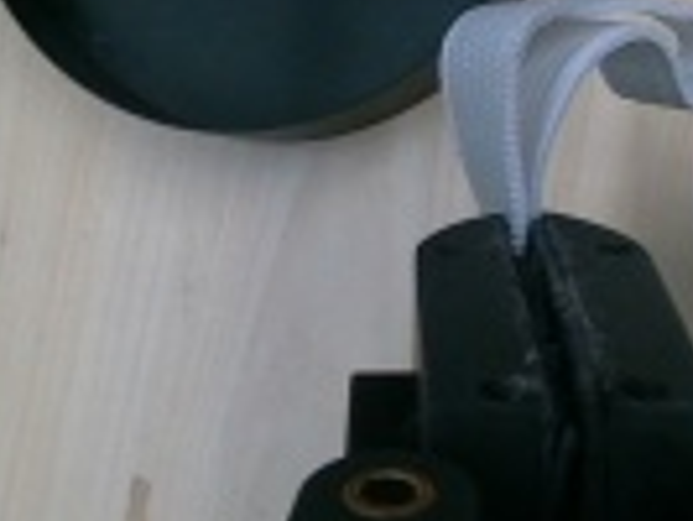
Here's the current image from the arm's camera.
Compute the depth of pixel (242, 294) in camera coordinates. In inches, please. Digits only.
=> 12
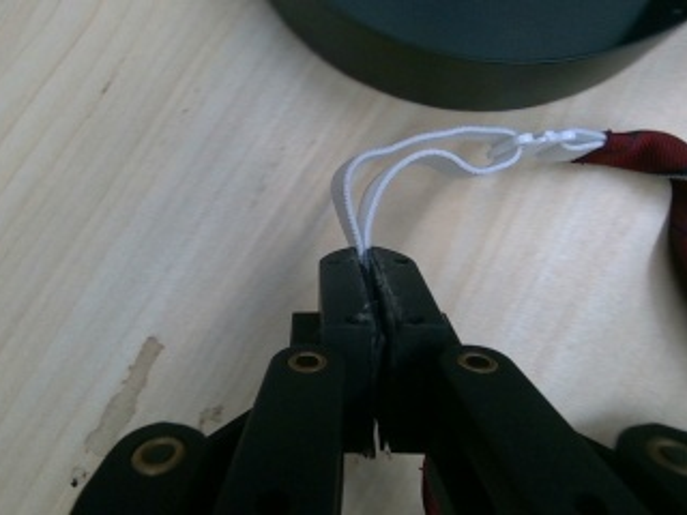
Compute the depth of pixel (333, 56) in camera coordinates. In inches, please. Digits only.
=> 5
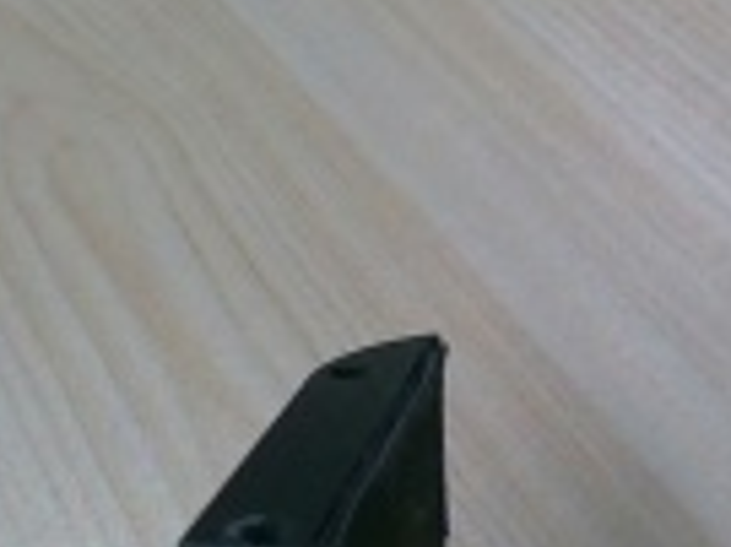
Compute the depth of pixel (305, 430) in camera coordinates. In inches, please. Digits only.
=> 3
